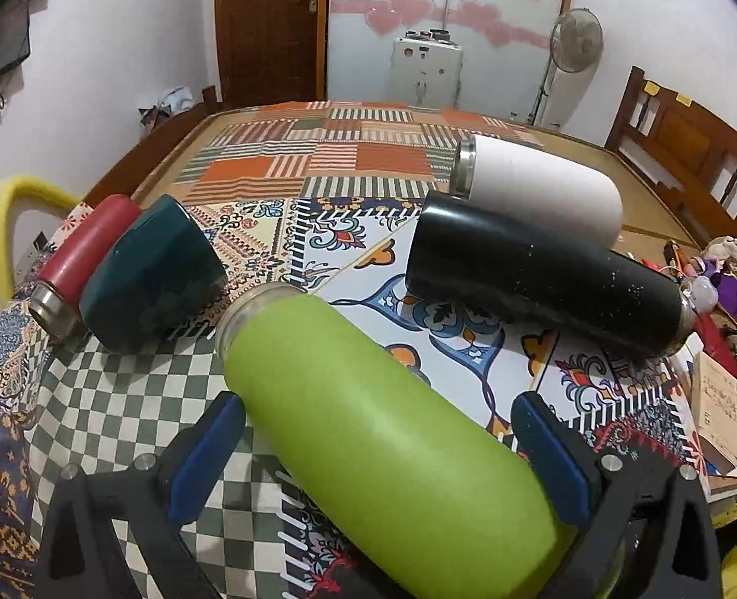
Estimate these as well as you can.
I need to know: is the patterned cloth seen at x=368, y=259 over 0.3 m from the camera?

no

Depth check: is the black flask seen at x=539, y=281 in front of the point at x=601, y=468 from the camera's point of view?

no

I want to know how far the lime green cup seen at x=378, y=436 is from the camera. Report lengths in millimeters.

Depth: 86 mm.

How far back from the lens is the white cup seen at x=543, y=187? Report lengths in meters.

0.183 m, roughly.

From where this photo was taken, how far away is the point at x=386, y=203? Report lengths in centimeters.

Approximately 28.2 cm.

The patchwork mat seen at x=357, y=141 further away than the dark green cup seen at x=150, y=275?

yes

